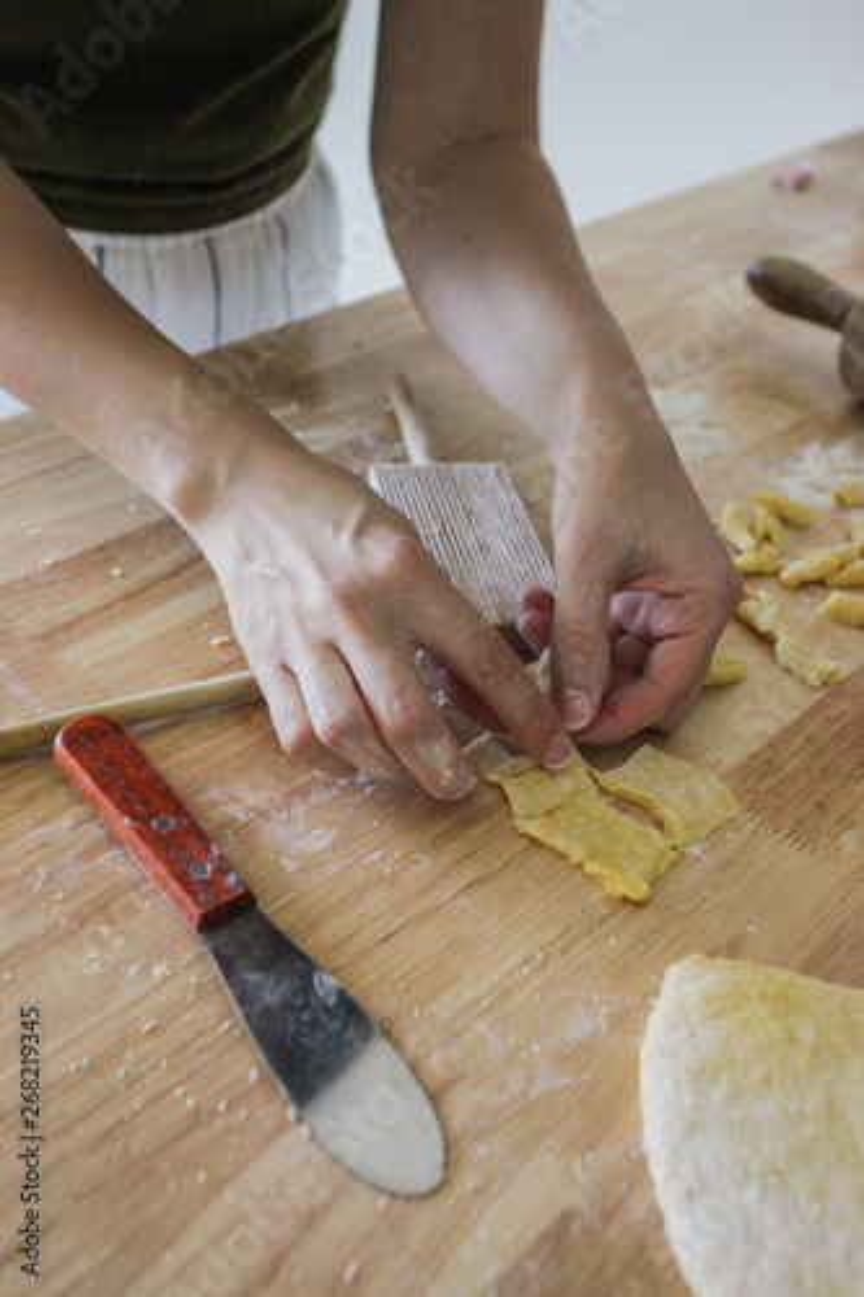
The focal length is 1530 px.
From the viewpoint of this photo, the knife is 50 centimeters away.
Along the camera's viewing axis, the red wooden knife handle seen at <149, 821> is 54 centimeters out.
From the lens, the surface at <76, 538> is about 68 centimeters away.
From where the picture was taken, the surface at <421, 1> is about 71 centimeters away.
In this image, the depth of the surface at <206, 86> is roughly 74 centimeters.
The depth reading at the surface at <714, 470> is 77 centimeters.
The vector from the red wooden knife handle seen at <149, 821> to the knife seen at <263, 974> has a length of 7 centimeters.
